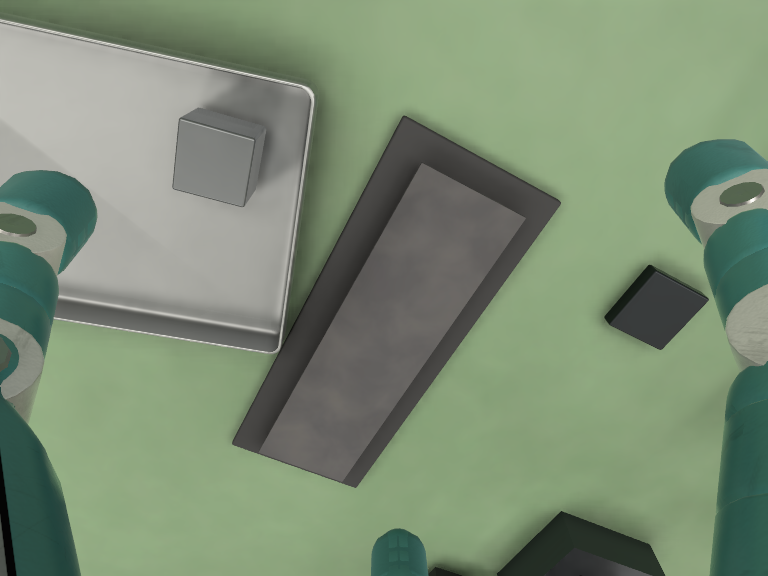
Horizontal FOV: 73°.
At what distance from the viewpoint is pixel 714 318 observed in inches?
18.13

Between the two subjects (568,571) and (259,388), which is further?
(568,571)

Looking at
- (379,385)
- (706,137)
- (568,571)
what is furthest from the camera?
(568,571)

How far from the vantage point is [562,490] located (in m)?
0.567

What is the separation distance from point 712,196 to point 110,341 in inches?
19.15

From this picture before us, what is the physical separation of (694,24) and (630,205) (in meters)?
0.128

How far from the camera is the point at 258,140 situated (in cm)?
35.0

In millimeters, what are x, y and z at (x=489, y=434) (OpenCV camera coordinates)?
(107, 149, 526)

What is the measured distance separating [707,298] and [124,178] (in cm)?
47.9

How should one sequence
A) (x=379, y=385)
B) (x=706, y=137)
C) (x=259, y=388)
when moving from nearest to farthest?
(x=706, y=137)
(x=379, y=385)
(x=259, y=388)

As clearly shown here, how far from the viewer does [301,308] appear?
452 millimetres

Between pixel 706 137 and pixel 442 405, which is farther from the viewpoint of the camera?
pixel 442 405

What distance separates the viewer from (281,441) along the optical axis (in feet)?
1.626

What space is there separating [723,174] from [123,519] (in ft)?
2.187

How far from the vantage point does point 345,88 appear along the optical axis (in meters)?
0.365

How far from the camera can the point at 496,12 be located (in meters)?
0.343

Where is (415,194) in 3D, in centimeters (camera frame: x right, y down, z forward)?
(2.3, -6.8, 37.8)

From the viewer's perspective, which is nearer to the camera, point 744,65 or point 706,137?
point 744,65

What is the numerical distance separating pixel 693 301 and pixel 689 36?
208mm

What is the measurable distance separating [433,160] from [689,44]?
0.189 m

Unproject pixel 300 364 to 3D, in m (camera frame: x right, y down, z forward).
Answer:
(-0.076, 0.070, 0.471)

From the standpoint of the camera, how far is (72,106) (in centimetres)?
36.6

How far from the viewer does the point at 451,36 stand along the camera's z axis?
35.0cm
